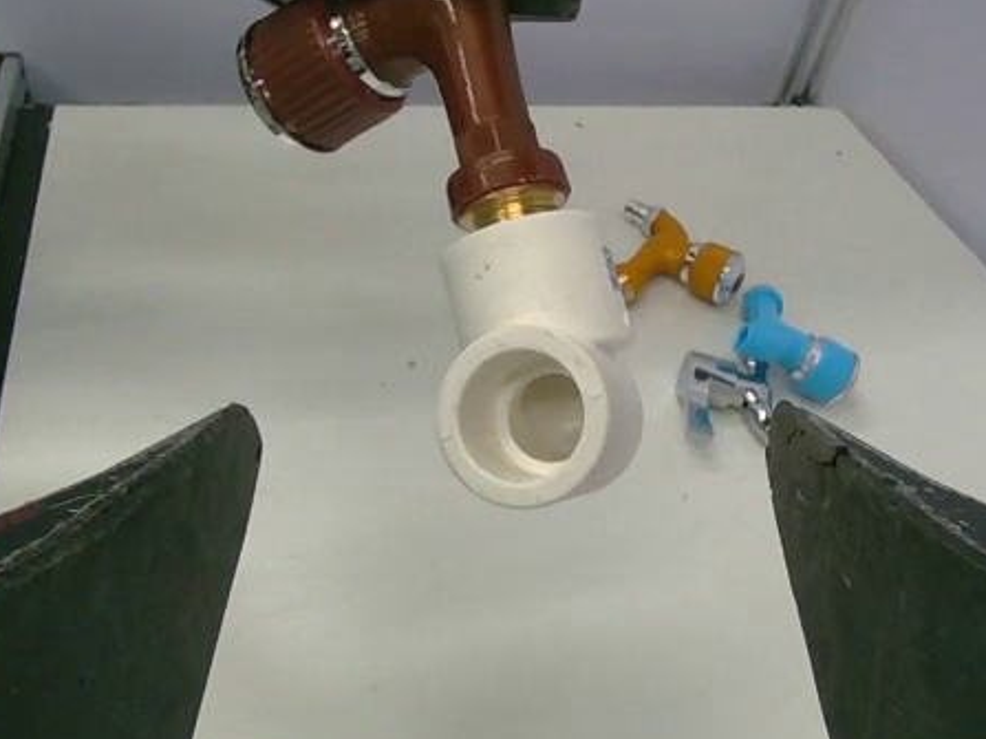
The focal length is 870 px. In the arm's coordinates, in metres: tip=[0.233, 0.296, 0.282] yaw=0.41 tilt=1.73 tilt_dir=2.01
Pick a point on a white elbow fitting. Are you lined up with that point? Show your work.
White elbow fitting: pixel (539, 402)
Going straight down, the gripper lands: below the image
Gap right in the image: about 0.008 m
Gap up in the image: about 0.027 m
Image right, in the arm's axes = (cos(yaw), sin(yaw)) = (cos(0.41), sin(0.41)) = (0.917, 0.399)
Image up, in the arm's axes = (-sin(yaw), cos(yaw)) = (-0.399, 0.917)
Move = gap right * image right + gap up * image up = 0.008 * (0.917, 0.399) + 0.027 * (-0.399, 0.917) = (-0.003, 0.028) m
New position = tip + move = (0.233, 0.296) + (-0.003, 0.028) = (0.230, 0.324) m
Distance to move = sqrt((-0.003)^2 + 0.028^2) = 0.028 m
Lined up (within 0.02 m)? 0.028 >= 0.02, so no
